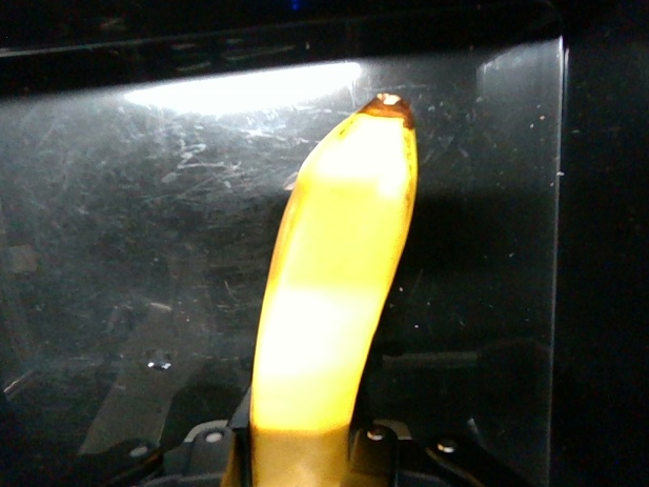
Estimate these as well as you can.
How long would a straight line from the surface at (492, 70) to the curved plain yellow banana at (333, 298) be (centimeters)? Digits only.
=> 8.9
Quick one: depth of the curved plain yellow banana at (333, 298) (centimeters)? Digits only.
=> 11.1
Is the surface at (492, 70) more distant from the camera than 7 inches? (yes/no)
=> No
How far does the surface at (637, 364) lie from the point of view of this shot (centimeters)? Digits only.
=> 11.5
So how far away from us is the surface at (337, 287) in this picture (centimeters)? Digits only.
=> 11.0
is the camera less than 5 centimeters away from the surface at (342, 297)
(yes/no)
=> No
